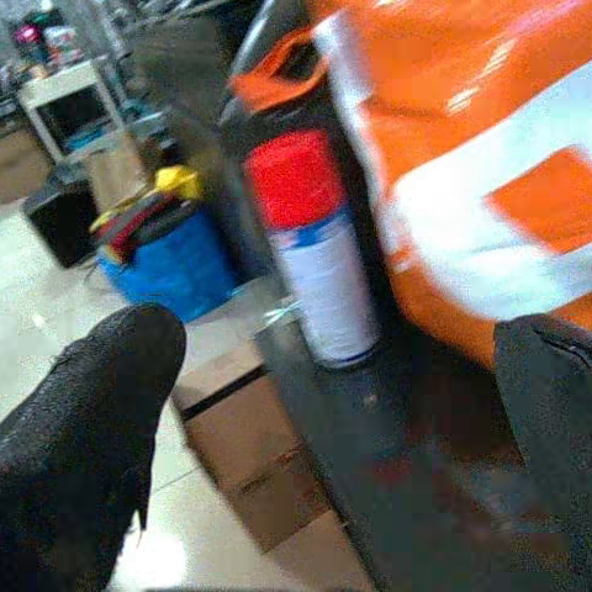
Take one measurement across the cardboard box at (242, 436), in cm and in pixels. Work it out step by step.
Real size ≈ 35.2 cm
Edge pixels: (206, 364), (292, 533)
Apparent size = sqrt((292 - 206)^2 + (533 - 364)^2) = 190 px
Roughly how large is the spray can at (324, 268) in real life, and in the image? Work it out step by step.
Real size ≈ 18.9 cm
Edge pixels: (281, 136), (355, 363)
Apparent size = sqrt((355 - 281)^2 + (363 - 136)^2) = 239 px
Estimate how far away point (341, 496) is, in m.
0.340
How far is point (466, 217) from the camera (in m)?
0.275
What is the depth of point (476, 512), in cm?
30.0
